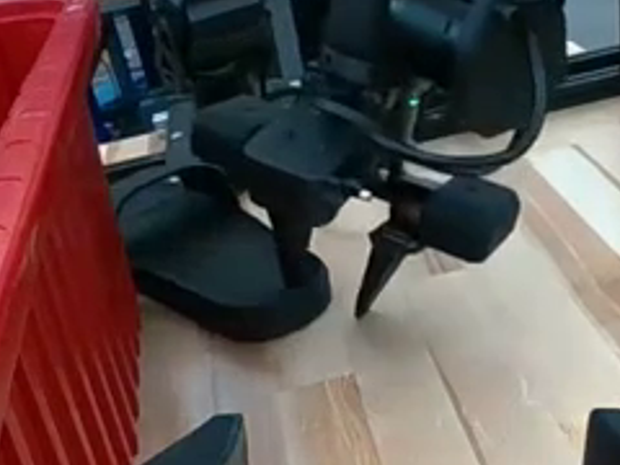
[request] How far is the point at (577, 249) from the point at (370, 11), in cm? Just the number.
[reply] 23.9
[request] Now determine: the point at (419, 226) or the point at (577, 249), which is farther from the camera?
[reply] point at (577, 249)
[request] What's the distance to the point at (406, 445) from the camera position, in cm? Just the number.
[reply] 41.5
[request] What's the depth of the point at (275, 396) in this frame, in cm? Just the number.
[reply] 47.4
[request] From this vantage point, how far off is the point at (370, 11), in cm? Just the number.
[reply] 40.0
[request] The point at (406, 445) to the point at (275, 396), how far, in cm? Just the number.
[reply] 9.2
